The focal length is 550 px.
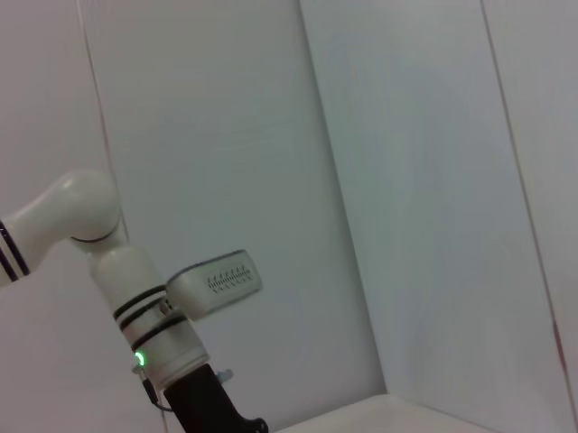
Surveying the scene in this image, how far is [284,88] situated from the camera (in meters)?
0.914

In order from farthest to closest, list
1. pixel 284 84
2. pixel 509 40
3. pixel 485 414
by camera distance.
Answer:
pixel 284 84, pixel 485 414, pixel 509 40

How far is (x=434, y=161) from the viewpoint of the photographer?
0.713 metres

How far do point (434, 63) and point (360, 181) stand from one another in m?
0.249

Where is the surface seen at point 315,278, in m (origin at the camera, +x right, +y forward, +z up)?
(0.035, 0.934, -0.104)

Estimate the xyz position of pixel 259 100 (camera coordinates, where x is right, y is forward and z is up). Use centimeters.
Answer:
(-5.8, 90.1, 19.3)

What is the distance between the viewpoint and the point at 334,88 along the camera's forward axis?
89.6cm

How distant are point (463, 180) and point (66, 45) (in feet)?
1.942

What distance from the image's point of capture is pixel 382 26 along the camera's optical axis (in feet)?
2.478

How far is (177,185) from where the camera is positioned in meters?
0.861

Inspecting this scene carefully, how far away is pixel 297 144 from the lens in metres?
0.923

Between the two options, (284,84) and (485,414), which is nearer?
(485,414)

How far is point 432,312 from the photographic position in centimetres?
78.1

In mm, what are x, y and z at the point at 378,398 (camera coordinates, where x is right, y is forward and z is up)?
(143, 940, -309)

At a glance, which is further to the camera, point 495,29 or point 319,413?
point 319,413

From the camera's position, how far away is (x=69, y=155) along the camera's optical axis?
0.809 m

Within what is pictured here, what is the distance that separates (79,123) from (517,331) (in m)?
0.660

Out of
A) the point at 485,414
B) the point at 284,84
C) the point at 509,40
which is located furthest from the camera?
the point at 284,84

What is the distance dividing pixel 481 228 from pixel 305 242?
1.113ft

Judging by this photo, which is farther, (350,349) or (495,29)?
(350,349)

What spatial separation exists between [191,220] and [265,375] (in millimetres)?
283

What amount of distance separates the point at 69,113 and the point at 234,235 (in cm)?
30.6

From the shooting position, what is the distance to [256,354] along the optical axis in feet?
2.953
